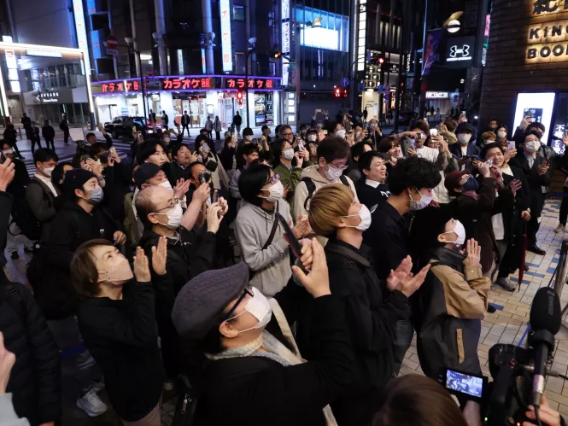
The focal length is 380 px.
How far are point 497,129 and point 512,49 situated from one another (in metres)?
2.52

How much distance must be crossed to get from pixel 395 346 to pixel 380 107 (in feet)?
150

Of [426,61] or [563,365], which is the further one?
[426,61]

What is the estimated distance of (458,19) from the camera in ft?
54.0

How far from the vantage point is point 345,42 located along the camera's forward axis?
4073 centimetres

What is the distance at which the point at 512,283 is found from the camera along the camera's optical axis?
560cm

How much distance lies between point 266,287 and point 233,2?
34.4 metres

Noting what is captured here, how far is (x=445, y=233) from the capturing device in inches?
116

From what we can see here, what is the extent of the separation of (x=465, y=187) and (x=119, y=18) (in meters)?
38.8

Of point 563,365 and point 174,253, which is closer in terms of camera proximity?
point 174,253

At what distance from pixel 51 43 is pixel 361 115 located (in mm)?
30846

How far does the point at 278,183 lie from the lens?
351 cm

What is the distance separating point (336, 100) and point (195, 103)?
1519 cm

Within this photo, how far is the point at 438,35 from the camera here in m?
21.6

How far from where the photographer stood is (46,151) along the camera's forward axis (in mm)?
5224

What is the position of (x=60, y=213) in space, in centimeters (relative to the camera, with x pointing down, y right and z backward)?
(1, -212, -353)

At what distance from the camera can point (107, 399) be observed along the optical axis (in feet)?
11.2

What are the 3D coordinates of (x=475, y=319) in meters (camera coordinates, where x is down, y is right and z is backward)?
(0.76, 1.36, -2.78)

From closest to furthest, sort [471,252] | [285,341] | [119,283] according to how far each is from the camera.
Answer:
[285,341] < [119,283] < [471,252]

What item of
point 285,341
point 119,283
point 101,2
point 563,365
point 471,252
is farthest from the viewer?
point 101,2

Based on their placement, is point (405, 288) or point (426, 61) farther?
point (426, 61)

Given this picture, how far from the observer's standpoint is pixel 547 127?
9.91 m

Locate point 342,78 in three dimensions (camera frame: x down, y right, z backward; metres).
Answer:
(-13.23, 5.77, -38.37)
